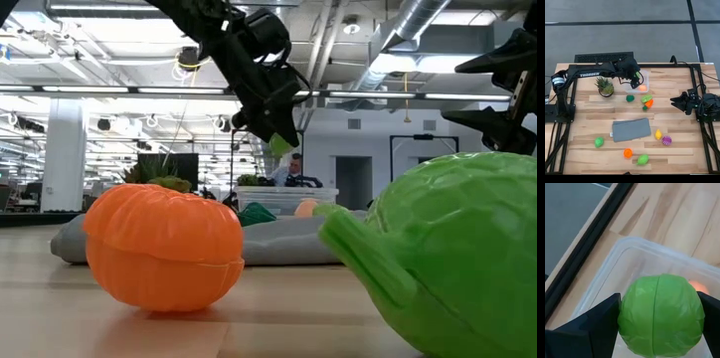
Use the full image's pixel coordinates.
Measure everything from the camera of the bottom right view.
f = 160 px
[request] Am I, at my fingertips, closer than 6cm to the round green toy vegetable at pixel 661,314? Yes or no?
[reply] Yes
